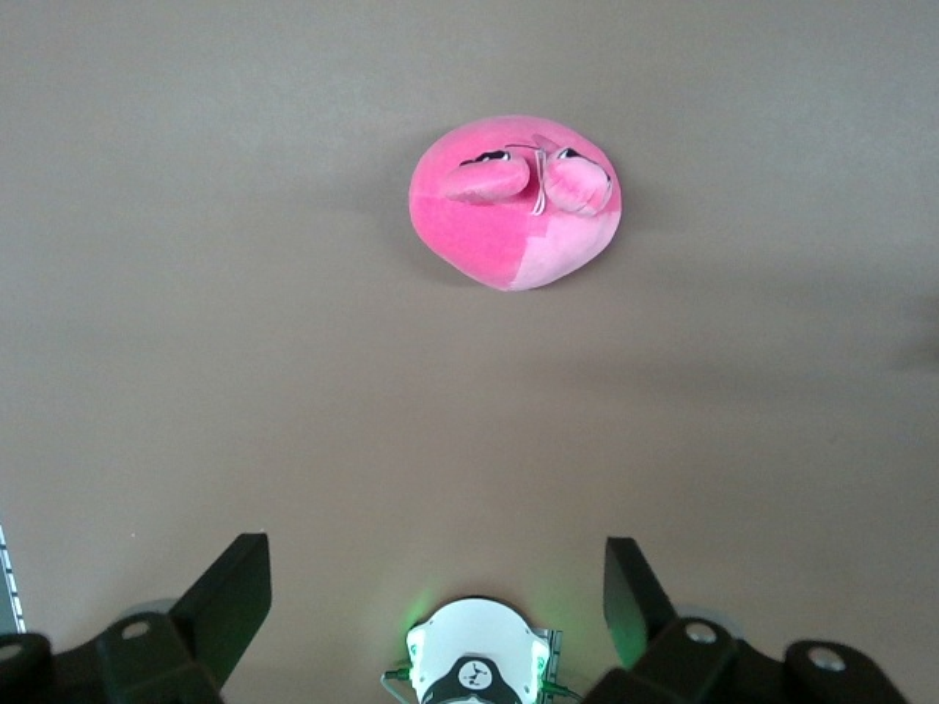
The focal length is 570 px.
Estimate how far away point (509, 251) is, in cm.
45.3
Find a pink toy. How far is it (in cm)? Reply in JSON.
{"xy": [517, 201], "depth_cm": 41.8}
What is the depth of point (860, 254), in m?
0.544
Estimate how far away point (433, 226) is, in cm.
47.1
